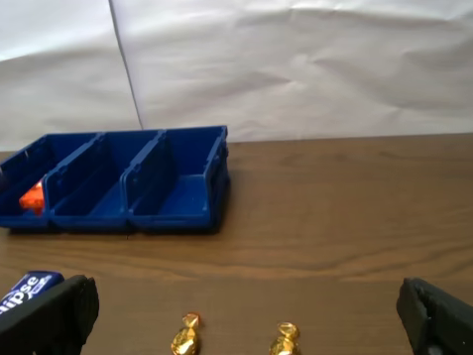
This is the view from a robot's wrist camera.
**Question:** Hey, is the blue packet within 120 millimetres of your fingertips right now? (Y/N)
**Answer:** N

